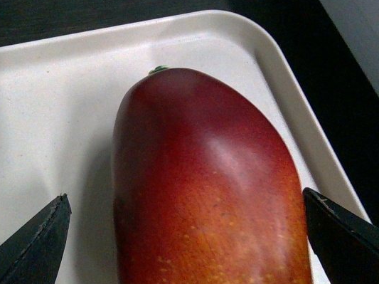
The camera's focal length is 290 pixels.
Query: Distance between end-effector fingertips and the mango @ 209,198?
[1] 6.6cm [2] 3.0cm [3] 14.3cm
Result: [2] 3.0cm
